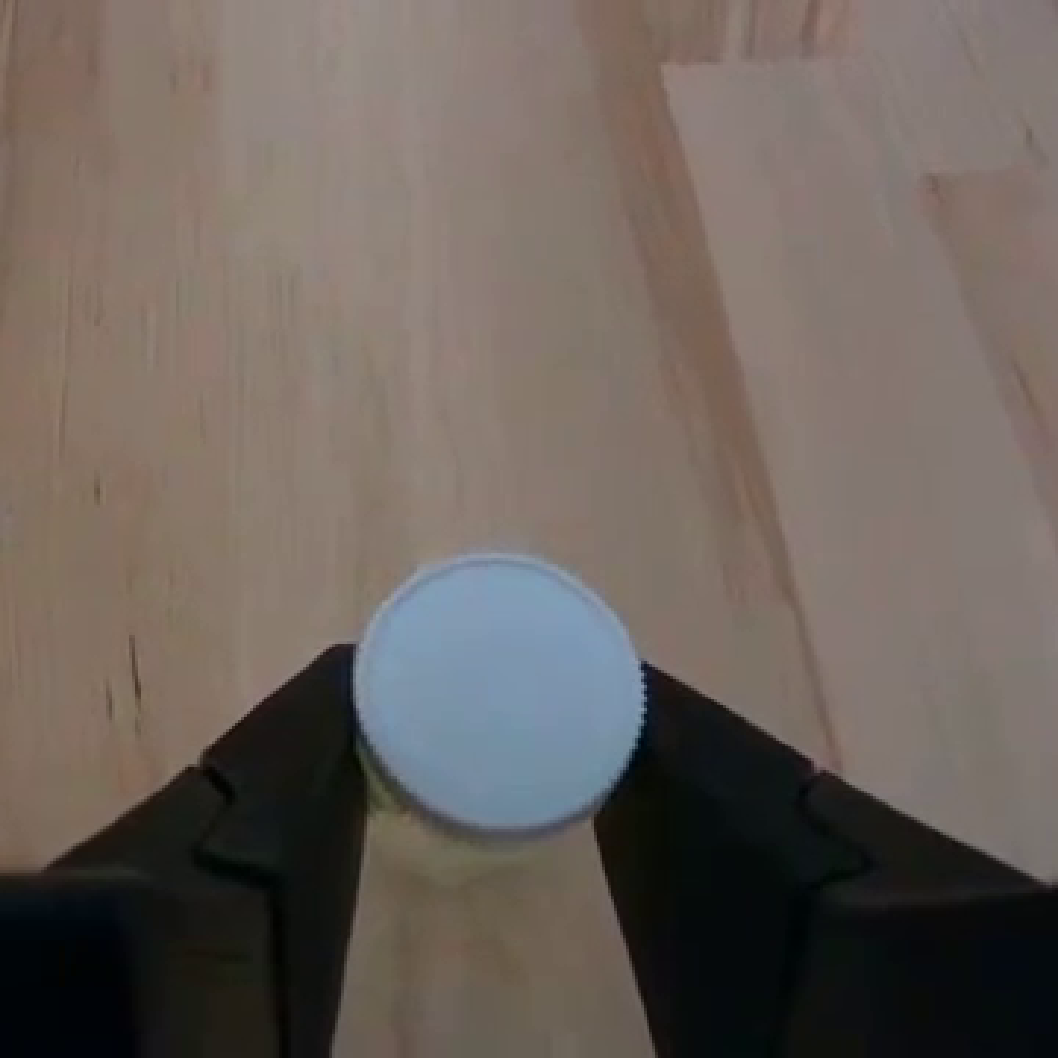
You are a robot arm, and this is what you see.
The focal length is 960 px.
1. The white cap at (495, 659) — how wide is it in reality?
2.6 centimetres.
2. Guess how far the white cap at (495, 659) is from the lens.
8.5 centimetres.
